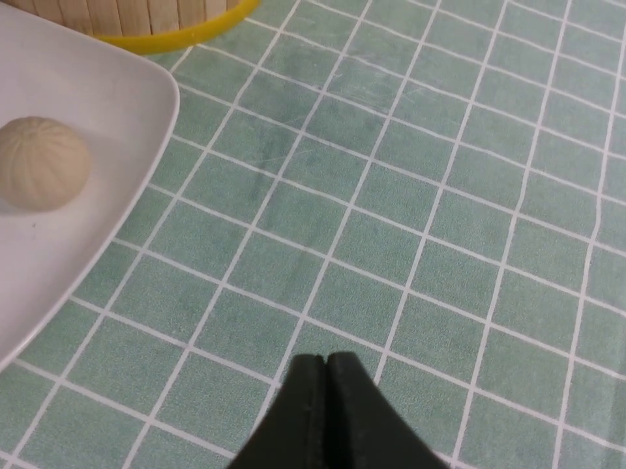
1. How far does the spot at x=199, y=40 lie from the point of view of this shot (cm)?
Maybe 42.5 cm.
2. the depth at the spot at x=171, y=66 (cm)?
Around 41.3 cm.
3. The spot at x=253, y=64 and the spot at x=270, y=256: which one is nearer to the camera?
Looks like the spot at x=270, y=256.
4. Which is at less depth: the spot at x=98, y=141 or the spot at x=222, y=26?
The spot at x=98, y=141 is closest.
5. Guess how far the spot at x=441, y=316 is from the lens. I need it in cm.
About 33.6 cm from the camera.
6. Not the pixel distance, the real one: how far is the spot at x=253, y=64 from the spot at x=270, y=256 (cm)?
Roughly 15.6 cm.
